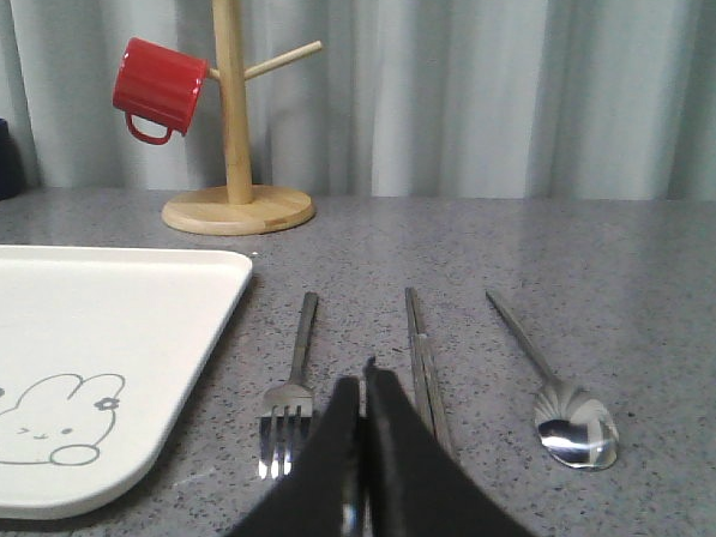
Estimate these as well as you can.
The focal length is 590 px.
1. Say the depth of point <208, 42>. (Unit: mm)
About 636 mm
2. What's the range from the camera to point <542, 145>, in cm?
About 64.4 cm
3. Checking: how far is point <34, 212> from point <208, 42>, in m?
About 0.252 m
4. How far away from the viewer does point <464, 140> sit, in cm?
About 65.2 cm
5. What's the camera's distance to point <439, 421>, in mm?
About 286 mm
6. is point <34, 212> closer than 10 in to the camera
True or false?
False
